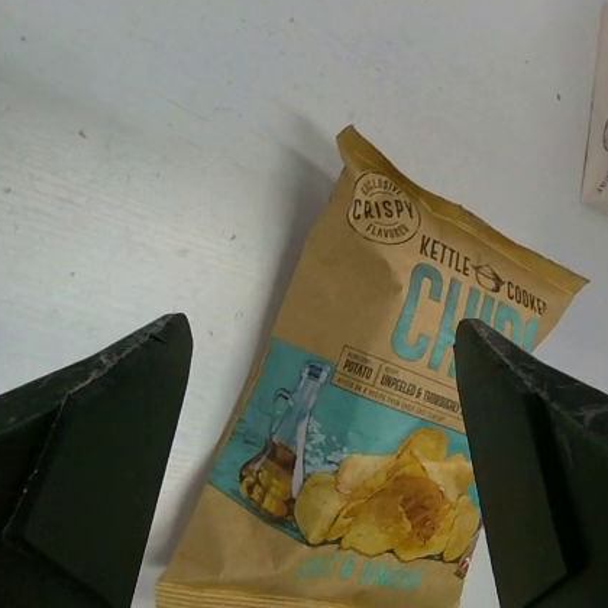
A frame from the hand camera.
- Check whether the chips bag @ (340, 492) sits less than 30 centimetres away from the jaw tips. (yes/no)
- yes
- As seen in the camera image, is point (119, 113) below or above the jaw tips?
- above
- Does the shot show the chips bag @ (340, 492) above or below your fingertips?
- below
